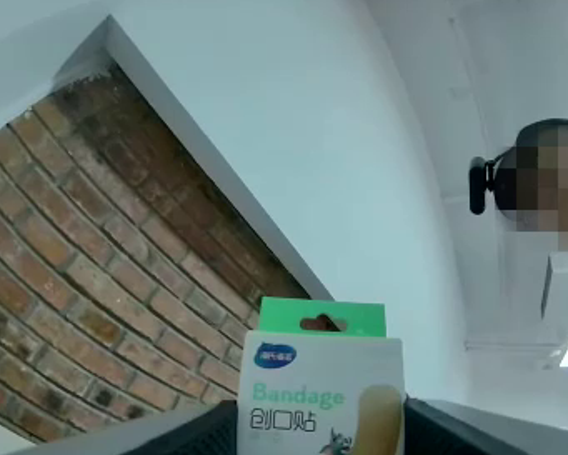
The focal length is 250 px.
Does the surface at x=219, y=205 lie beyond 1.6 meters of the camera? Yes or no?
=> No.
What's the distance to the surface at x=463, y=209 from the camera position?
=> Roughly 2.02 meters.
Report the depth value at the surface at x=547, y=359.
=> Roughly 2.17 meters.
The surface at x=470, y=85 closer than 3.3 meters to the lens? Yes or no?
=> Yes.
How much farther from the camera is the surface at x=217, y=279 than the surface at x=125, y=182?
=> Roughly 0.11 meters.
